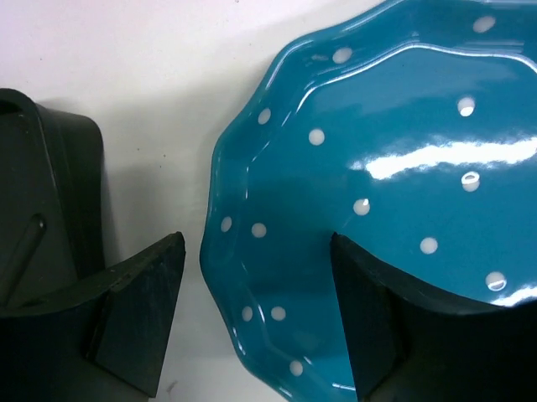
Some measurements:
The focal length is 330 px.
In order to align with the plate near <377, 152>, should the arm translate left or right?

right

Along the approach axis, how far is the plate near <377, 152> ahead of the jaws? Measure in inches. No need to be exact. Leave out the unit.

1

